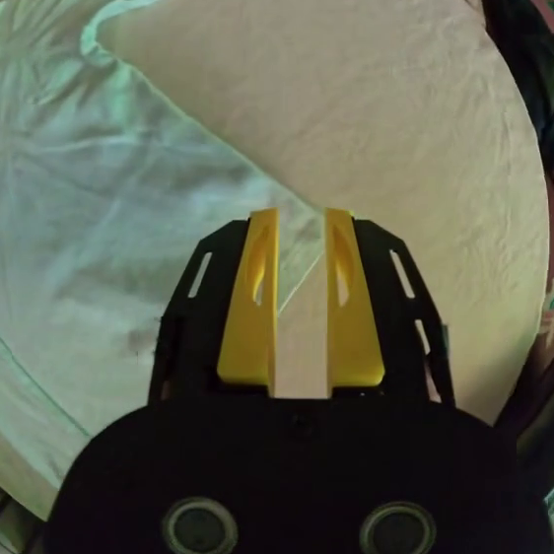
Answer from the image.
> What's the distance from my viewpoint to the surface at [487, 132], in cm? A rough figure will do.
22
